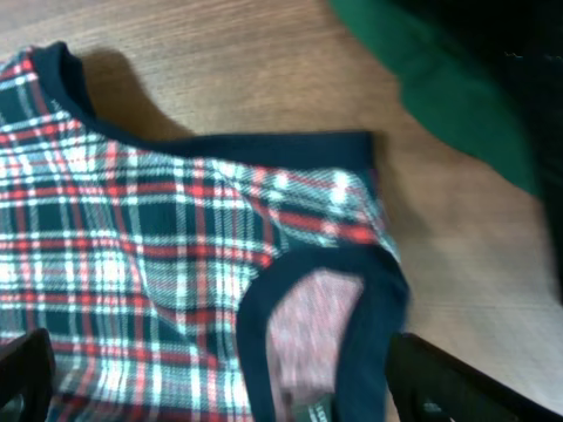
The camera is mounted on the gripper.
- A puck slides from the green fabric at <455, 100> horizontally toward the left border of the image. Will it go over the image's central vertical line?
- Yes
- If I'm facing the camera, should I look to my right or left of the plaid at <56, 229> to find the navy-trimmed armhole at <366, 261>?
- Left
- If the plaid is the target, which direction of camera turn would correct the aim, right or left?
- Left
